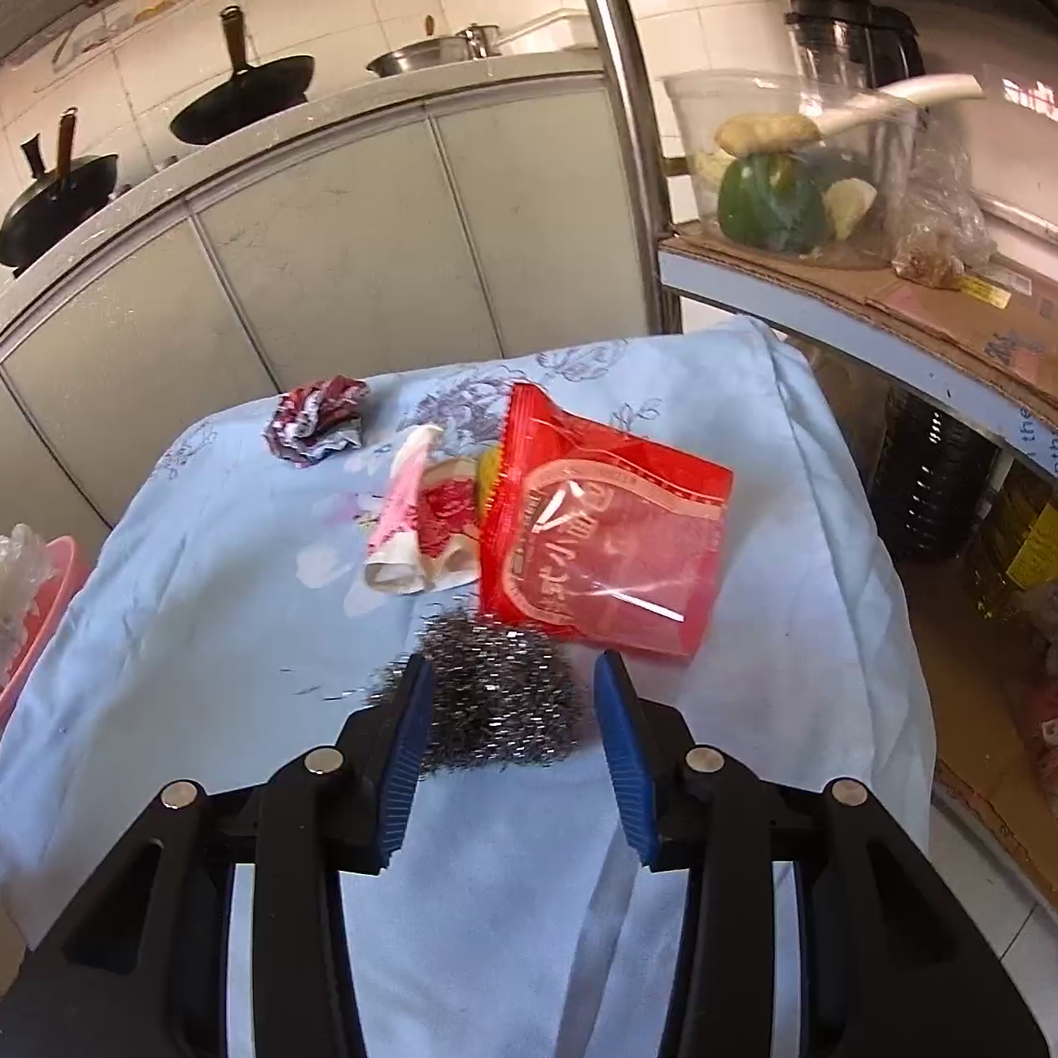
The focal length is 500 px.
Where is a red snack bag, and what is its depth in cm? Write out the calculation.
Position in the image: (603, 531)
Edges: (582, 638), (626, 434)
Size in pixels = sqrt((626 - 582)^2 + (638 - 434)^2) = 209 px
Actual size ≈ 7.0 cm
Distance = focal length * actual size / size in pixels = 500 * 7.0 / 209 = 16.7 cm
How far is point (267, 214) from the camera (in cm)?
56.2
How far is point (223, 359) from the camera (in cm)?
65.6
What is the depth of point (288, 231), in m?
0.596
